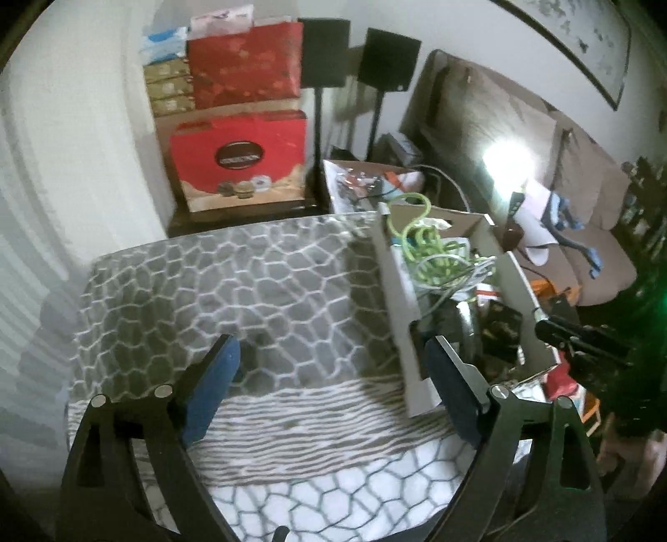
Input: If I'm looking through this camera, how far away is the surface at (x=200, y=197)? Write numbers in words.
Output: sixty-one centimetres
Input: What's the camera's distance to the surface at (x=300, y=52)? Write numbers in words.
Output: forty-six centimetres
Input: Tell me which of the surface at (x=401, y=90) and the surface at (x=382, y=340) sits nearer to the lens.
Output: the surface at (x=382, y=340)
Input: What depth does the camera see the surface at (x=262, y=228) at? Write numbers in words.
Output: thirty-six centimetres
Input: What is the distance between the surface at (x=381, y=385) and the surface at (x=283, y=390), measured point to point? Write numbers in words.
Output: ten centimetres
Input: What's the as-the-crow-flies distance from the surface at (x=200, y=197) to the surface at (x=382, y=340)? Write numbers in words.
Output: fifty-nine centimetres
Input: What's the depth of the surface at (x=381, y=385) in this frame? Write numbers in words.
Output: twenty-four centimetres
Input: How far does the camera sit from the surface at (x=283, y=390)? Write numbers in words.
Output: twenty-three centimetres
